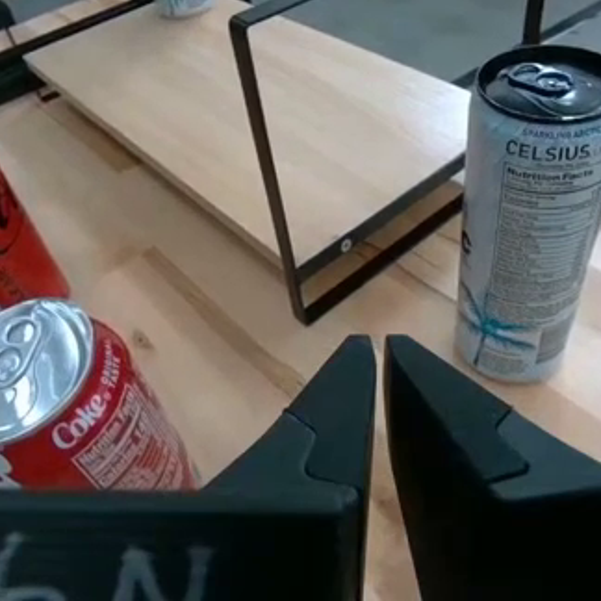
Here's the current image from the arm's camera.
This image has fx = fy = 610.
left or right to line up w/ the red Coke can at pixel column 39, row 405? -> Left.
In the picture from the camera on the wrist, what's the up/down difference between the red Coke can at pixel column 39, row 405 and the gripper's direction line in cm? -> Down by 4.9 centimeters.
How much approach distance remains between the fingertips and the red Coke can at pixel column 39, row 405 in cm? -> 5.9 centimeters.
